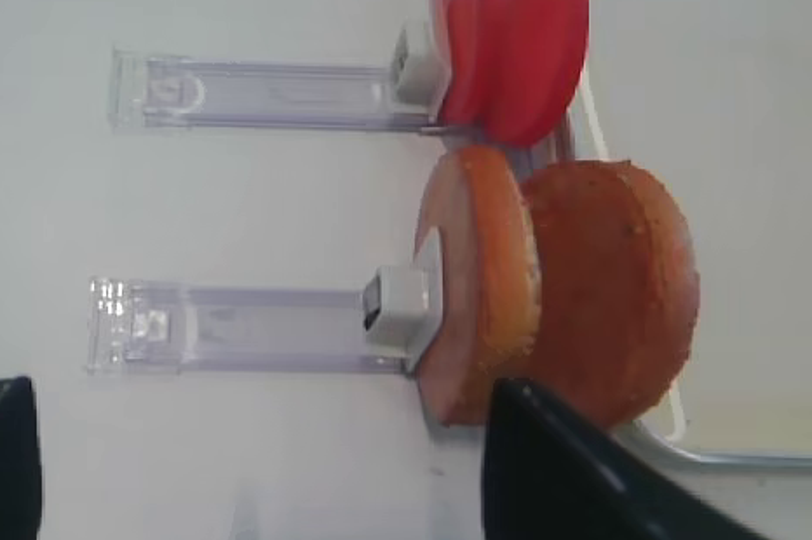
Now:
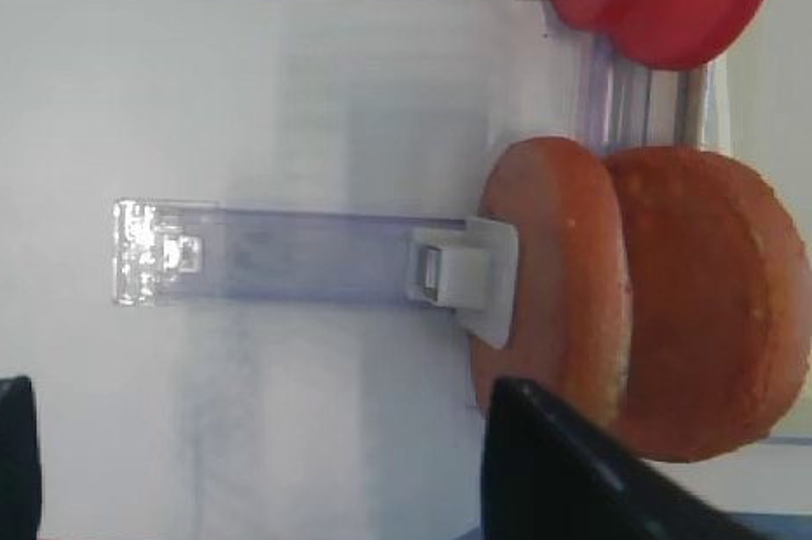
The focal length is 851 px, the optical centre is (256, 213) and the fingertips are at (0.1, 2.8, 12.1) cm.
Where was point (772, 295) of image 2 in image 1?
[646, 209]
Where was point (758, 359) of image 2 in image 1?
[651, 264]
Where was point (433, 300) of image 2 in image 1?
[377, 323]
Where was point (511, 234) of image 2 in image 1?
[434, 238]
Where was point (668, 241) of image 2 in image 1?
[564, 223]
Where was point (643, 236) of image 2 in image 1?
[546, 233]
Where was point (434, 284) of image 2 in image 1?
[377, 305]
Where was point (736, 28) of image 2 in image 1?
[571, 84]
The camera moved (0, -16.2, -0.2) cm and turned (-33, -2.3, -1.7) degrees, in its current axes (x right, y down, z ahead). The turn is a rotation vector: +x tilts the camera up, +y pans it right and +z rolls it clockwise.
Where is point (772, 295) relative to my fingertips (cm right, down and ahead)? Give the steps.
In image 1: (646, 209)
Lens distortion: small
Corrected for the turn = (646, 209) rotated by (33, 2.3, 1.7) degrees = (778, -336)
Disparity in y = -336 - 295 = -631 px
Pixels from centre = -336 - 213 = -549 px
Depth = (focal length * move down - pixels from centre * move ahead) / disparity = (851 * (-16.2) - (-549) * (-0.2)) / (-631) = (-13786.2 - 109.8) / (-631) = -13896 / (-631) = 22.0 cm
Right of the camera = (x - centre x) * depth / focal length = (772 - 256) * 22.0 / 851 = 13.3 cm
Down from the camera = (y - centre y) * depth / focal length = (295 - 213) * 22.0 / 851 = 2.1 cm
From the fingertips = (right, down, depth) - fingertips = (13.3, 2.1, 22.0) - (0.1, 2.8, 12.1) = (13.2, -0.7, 9.9) cm
Between the fingers? no
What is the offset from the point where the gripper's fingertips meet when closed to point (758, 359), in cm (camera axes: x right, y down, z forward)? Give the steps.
In image 1: (651, 264)
Lens distortion: small
Corrected for the turn = (651, 264) rotated by (33, 2.3, 1.7) degrees = (761, -259)
Disparity in y = -259 - 359 = -618 px
Pixels from centre = -259 - 213 = -472 px
Depth = (focal length * move down - pixels from centre * move ahead) / disparity = (851 * (-16.2) - (-472) * (-0.2)) / (-618) = (-13786.2 - 94.4) / (-618) = -13880.6 / (-618) = 22.5 cm
Right of the camera ~ 13.1 cm
Down from the camera ~ 3.8 cm
From the fingertips = (right, down, depth) - fingertips = (13.1, 3.8, 22.5) - (0.1, 2.8, 12.1) = (13.0, 1.0, 10.4) cm
Between the fingers? no
